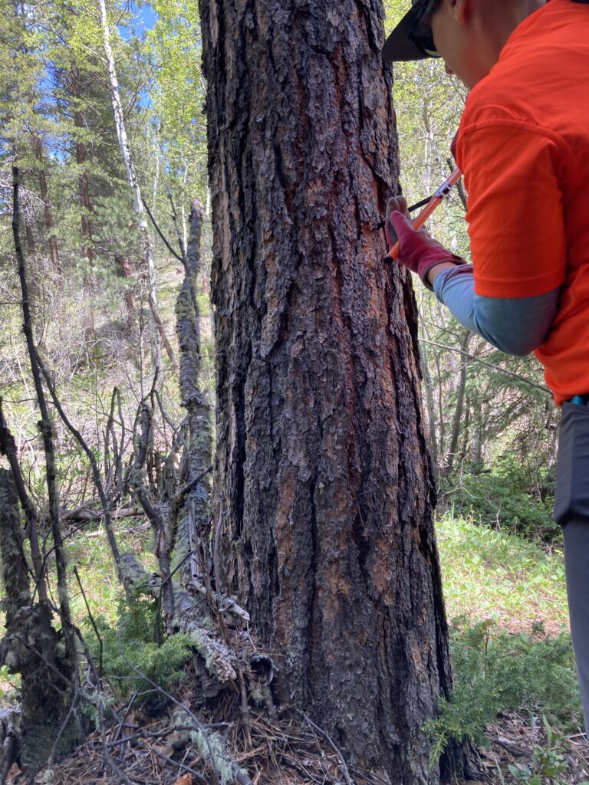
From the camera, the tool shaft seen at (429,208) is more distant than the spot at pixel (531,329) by 328 millimeters.
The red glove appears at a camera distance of 1188 millimeters.
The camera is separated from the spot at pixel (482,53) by 1015 millimeters.
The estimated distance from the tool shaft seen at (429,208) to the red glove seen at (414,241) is 117 millimeters.
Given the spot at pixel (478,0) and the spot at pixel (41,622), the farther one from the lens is the spot at pixel (41,622).
